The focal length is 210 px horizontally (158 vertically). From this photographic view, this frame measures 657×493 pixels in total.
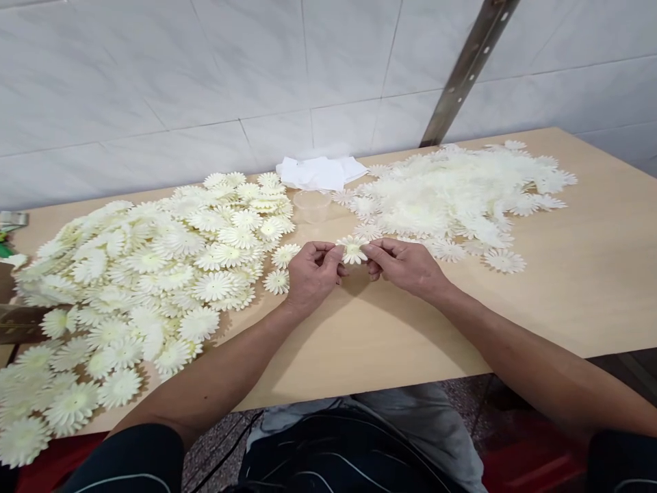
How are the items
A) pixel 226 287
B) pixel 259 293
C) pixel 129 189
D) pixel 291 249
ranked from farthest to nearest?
pixel 129 189 > pixel 291 249 > pixel 259 293 > pixel 226 287

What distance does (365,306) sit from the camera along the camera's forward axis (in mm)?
344

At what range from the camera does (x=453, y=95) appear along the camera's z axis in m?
0.486

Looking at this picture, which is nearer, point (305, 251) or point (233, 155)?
point (305, 251)

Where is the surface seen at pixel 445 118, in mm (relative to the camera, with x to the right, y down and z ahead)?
(268, -394, 534)

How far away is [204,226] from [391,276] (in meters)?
0.313

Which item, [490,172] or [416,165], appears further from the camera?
[416,165]

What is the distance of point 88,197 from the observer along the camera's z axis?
0.499 m

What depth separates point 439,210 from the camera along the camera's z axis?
0.399m

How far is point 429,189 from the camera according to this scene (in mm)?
402

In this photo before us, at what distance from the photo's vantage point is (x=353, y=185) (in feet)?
1.681

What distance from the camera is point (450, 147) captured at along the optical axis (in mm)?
560

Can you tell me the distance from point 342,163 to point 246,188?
251 millimetres

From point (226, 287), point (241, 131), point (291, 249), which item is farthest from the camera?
point (241, 131)

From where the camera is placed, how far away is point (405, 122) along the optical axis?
0.525 m

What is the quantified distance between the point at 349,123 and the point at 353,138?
0.044 meters

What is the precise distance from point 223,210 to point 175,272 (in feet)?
0.566

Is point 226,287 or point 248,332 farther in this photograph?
point 226,287

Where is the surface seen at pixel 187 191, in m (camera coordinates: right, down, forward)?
(-0.324, -0.167, 0.456)

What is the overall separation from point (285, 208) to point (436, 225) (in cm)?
29.1

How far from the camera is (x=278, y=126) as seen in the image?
45.9 centimetres

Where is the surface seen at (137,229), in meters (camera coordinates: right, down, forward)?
(-0.284, -0.033, 0.286)

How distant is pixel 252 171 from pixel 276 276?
386mm
